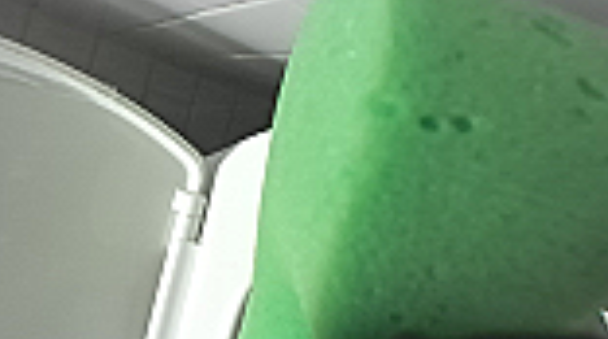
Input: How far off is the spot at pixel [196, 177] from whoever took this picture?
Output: About 31.2 cm
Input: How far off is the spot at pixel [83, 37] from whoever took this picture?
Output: About 48.1 cm
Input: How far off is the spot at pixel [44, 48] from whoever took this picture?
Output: About 45.7 cm
